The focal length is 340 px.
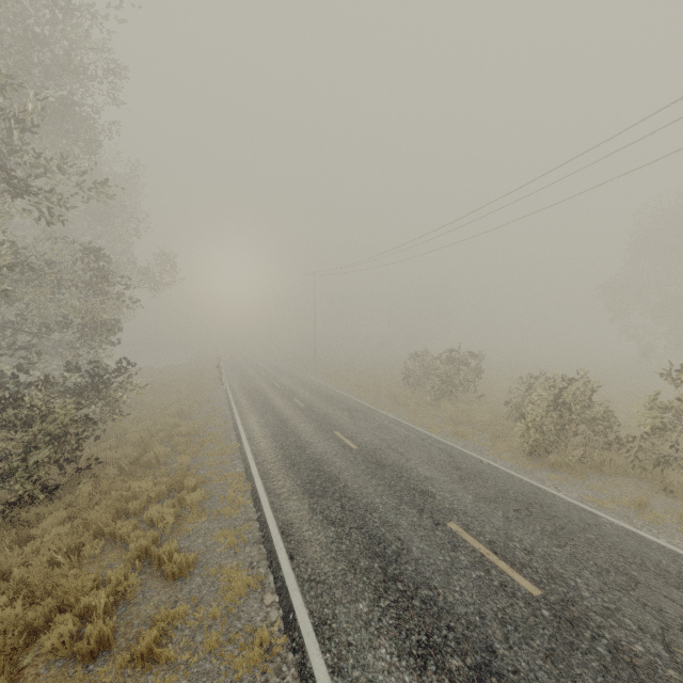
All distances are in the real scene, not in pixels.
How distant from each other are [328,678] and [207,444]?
36.3 ft

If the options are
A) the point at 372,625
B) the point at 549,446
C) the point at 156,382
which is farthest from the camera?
the point at 156,382

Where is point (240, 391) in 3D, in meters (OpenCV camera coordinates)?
(-7.39, 3.64, 25.02)

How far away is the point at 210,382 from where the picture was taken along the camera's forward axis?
30.8 m

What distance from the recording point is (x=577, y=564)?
6262mm

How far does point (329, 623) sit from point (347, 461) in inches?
238

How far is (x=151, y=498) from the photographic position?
964cm

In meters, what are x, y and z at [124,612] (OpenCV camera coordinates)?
(-3.66, 4.56, 5.76)

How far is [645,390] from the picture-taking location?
22672 millimetres

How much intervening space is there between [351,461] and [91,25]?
713 inches

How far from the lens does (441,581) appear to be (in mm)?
5918

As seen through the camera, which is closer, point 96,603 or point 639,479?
point 96,603

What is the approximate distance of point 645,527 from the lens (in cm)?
772

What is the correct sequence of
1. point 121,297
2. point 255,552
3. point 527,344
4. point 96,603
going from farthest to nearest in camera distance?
point 527,344
point 121,297
point 255,552
point 96,603

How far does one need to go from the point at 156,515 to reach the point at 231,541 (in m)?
2.05

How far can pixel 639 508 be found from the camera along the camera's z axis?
8.57 metres

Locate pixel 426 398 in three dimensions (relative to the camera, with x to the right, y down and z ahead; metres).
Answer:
(5.32, 3.58, 21.41)

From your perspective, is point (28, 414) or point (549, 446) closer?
point (28, 414)

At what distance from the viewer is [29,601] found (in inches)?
239

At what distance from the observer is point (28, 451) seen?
979 centimetres

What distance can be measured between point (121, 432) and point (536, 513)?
15.9 metres

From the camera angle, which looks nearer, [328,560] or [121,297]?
[328,560]
